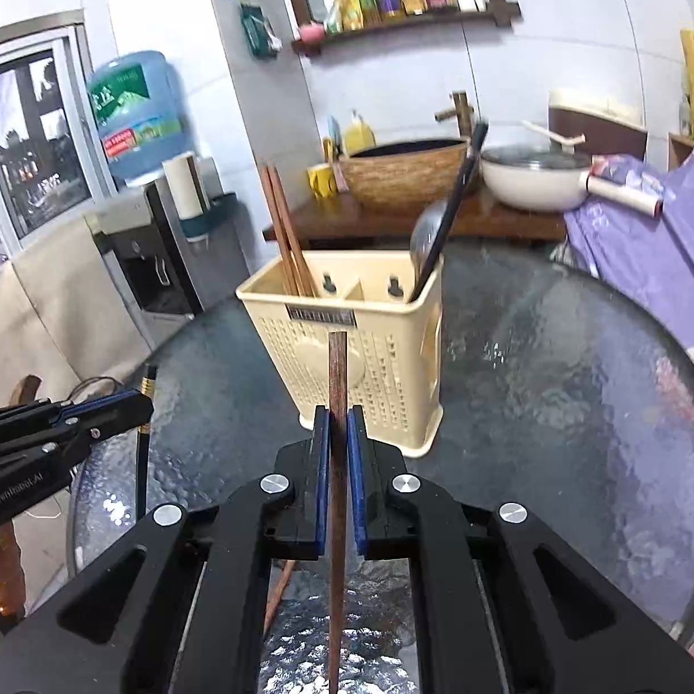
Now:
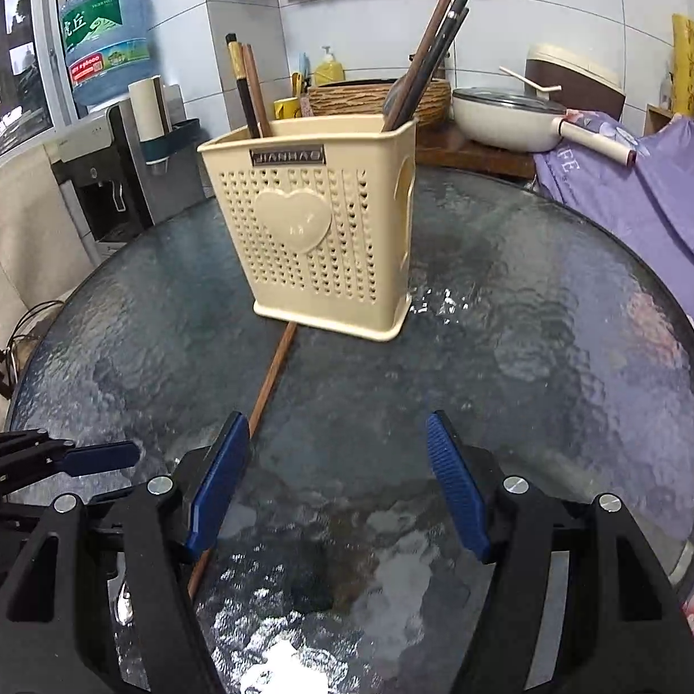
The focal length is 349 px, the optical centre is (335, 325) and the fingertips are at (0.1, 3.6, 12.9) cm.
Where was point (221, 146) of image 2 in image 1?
[259, 297]
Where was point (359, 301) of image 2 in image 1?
[394, 428]
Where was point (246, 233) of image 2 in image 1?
[288, 367]
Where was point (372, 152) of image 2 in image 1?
[398, 323]
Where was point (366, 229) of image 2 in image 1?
[396, 378]
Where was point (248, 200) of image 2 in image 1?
[289, 344]
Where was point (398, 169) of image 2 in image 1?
[423, 330]
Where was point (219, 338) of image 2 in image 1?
[268, 428]
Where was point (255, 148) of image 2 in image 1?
[291, 305]
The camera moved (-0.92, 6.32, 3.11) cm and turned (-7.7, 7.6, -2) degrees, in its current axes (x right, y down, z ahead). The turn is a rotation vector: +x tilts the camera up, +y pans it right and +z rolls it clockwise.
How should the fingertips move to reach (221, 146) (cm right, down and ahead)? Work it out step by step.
Match in image 1: (259, 297)
Lens distortion: too large to triangulate
Depth by eye ≈ 19.8 cm
Right of the camera ≈ -7.5 cm
Down from the camera ≈ -11.8 cm
From the fingertips = (right, down, depth) - fingertips = (-7.5, -11.8, 19.8) - (0.1, 3.6, 12.9) = (-7.6, -15.4, 6.9) cm
Would closing now pinch that exact spot? no
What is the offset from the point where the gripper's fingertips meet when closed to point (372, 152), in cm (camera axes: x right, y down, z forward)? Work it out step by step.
Match in image 1: (398, 323)
Lens distortion: too large to triangulate
Depth by eye ≈ 16.7 cm
Right of the camera ≈ 2.0 cm
Down from the camera ≈ -9.1 cm
From the fingertips = (right, down, depth) - fingertips = (2.0, -9.1, 16.7) - (0.1, 3.6, 12.9) = (1.9, -12.7, 3.8) cm
Would closing now pinch that exact spot? no
